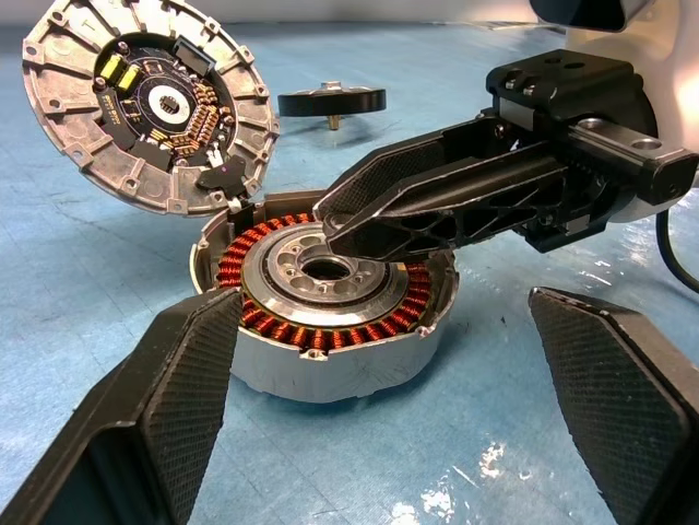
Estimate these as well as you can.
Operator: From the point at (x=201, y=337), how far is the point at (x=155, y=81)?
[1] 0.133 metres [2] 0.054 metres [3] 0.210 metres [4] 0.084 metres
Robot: [1]
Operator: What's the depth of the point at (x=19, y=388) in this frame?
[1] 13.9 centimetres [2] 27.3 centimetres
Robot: [1]
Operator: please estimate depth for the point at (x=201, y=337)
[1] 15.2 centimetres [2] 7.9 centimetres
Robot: [2]
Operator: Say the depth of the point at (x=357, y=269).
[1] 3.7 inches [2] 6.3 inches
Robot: [2]
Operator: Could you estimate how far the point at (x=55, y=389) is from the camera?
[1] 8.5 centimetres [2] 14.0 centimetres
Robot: [2]
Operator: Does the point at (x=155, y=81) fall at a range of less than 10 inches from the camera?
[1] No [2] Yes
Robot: [2]
